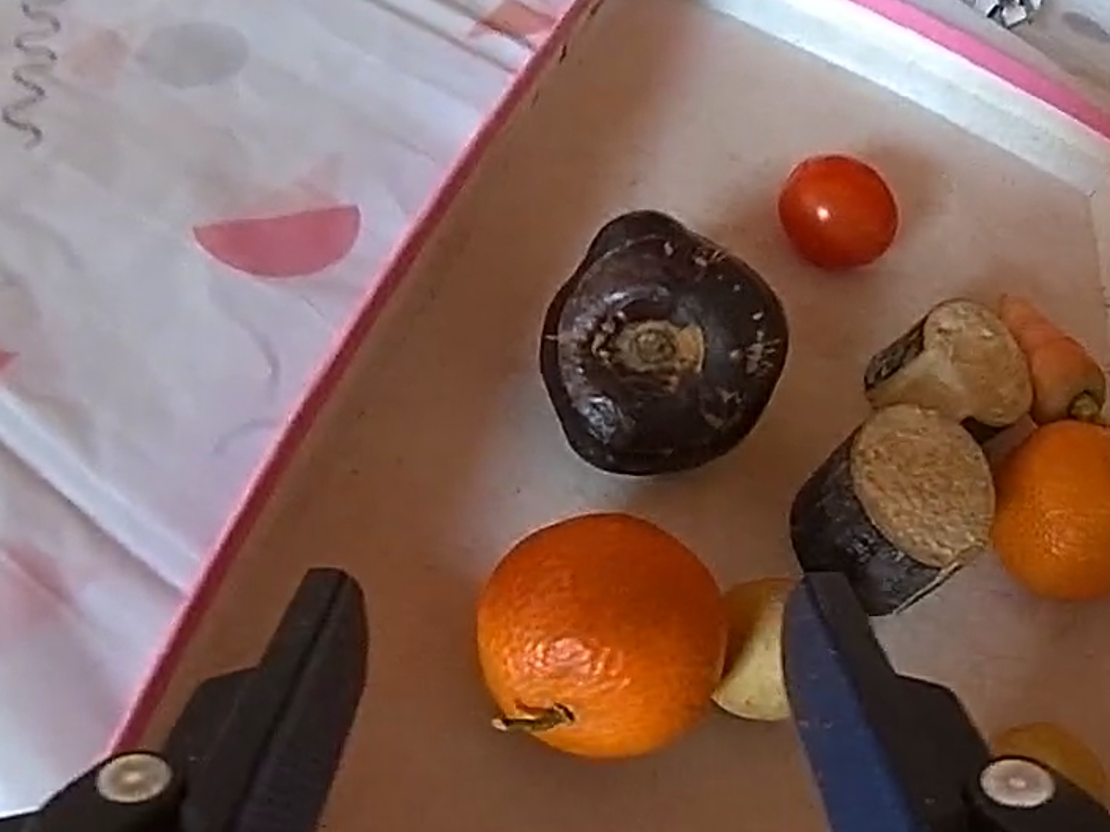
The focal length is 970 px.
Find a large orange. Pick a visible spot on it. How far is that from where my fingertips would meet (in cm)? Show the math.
Where the fingertips would meet: at (567, 589), depth ≈ 13.1 cm
Large orange: at (599, 635), depth ≈ 13.1 cm
Ahead = object depth - fingertip depth = 13.1 - 13.1 = 0.0 cm
Right of the fingertips ≈ 0.5 cm
Down from the fingertips ≈ 0.7 cm
Total distance = sqrt(ahead^2 + right^2 + down^2) = sqrt(0.0^2 + 0.5^2 + 0.7^2) = 0.9 cm
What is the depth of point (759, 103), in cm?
28.1
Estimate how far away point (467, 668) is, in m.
0.158
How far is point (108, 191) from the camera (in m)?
0.205
